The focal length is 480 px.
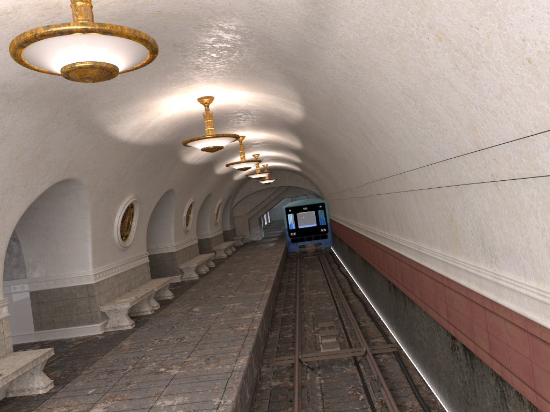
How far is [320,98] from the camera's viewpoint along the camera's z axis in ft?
21.4

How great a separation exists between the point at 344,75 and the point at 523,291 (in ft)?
8.93

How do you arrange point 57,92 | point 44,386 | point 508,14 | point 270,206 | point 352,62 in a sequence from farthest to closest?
1. point 270,206
2. point 44,386
3. point 57,92
4. point 352,62
5. point 508,14

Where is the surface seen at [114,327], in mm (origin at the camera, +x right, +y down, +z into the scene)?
(-3105, 2348, 9194)

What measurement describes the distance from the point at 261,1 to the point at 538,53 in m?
2.56

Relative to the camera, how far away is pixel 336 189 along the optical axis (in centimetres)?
1570

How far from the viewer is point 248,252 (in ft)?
72.0

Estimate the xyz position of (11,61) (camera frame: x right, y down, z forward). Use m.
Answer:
(-2.55, -1.40, 4.60)

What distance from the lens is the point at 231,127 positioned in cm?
1152

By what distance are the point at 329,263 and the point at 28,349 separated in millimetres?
15086

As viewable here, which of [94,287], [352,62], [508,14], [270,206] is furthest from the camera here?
[270,206]

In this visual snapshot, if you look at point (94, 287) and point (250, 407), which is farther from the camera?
point (94, 287)

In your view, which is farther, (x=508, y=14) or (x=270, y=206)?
(x=270, y=206)

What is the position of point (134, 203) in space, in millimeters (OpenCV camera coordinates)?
(-3211, -55, 10888)

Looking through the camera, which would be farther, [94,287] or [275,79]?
[94,287]

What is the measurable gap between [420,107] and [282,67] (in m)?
2.45

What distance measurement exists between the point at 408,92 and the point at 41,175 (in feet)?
17.3

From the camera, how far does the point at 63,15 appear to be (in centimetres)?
432

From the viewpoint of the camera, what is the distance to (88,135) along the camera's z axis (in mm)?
7213

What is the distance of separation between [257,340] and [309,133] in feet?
15.0

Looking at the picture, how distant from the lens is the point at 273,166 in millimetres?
24322

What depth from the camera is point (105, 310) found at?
9196mm

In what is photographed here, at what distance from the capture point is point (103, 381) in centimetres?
624
